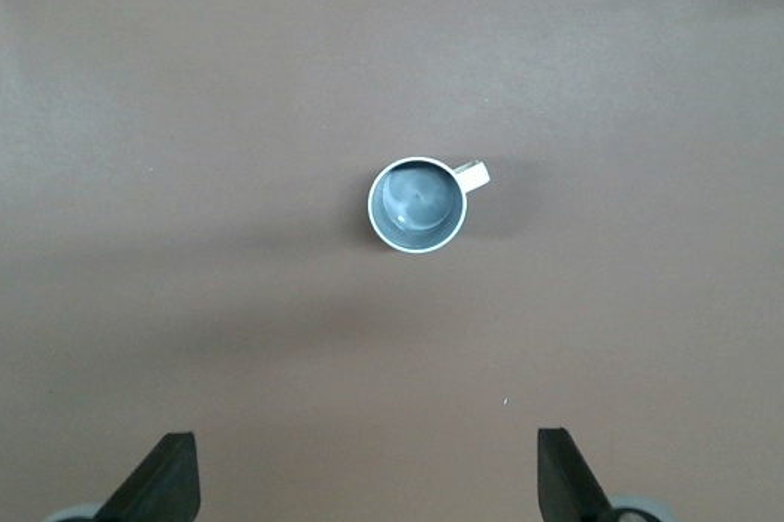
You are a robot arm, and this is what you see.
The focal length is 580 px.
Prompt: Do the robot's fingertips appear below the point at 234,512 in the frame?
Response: No.

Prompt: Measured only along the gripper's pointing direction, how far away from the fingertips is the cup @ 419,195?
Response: Approx. 42.3 cm.

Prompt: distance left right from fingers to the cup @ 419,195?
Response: Right by 2.7 cm.

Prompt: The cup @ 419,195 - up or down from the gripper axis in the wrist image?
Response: Up.

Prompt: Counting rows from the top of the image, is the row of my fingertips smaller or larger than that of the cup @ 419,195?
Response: Larger.

